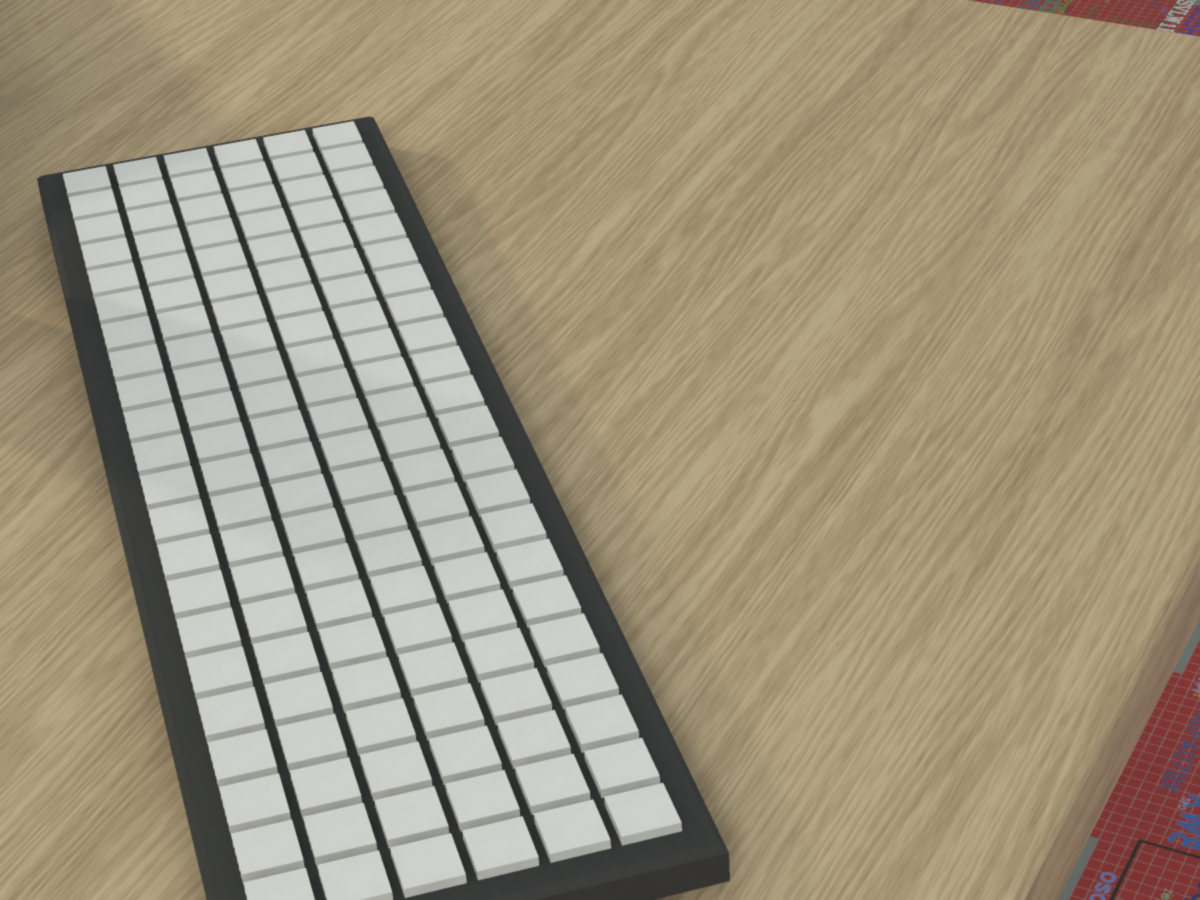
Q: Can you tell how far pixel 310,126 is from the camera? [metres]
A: 1.045
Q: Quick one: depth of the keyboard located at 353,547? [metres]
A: 0.789
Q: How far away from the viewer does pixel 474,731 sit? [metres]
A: 0.712
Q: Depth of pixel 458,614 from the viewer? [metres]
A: 0.754
